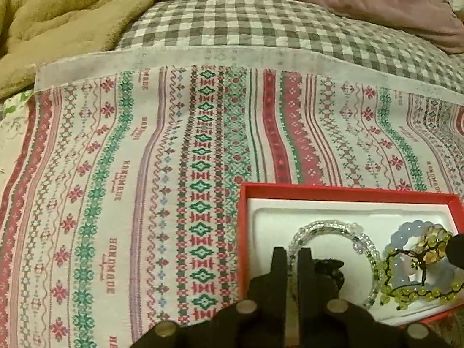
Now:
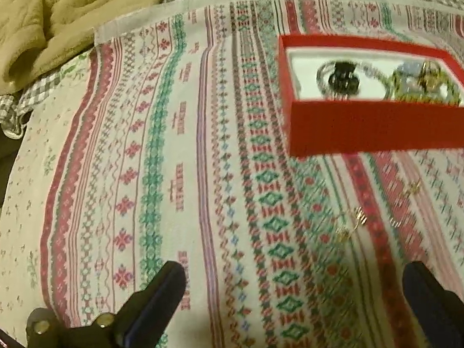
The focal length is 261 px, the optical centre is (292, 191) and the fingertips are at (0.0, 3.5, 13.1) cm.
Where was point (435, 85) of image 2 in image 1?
[434, 260]
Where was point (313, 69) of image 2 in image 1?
[281, 240]
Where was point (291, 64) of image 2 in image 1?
[254, 227]
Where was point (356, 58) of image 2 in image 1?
[343, 215]
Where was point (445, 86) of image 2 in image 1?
[445, 259]
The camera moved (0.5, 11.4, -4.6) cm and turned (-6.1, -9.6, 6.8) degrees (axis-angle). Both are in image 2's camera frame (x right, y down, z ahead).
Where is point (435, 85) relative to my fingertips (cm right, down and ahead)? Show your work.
In image 1: (434, 260)
Lens distortion: too large to triangulate
Depth ≈ 18.6 cm
Right of the camera ≈ 12.3 cm
Down from the camera ≈ -9.1 cm
From the fingertips = (right, down, depth) - fingertips = (12.3, -9.1, 18.6) - (0.0, 3.5, 13.1) = (12.3, -12.6, 5.5) cm
Is that point where the fingertips would close? no
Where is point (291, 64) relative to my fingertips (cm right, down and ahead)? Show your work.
In image 1: (254, 227)
Lens distortion: too large to triangulate
Depth ≈ 20.2 cm
Right of the camera ≈ 0.0 cm
Down from the camera ≈ -10.8 cm
From the fingertips = (right, down, depth) - fingertips = (0.0, -10.8, 20.2) - (0.0, 3.5, 13.1) = (0.0, -14.3, 7.1) cm
Is that point where the fingertips would close? no
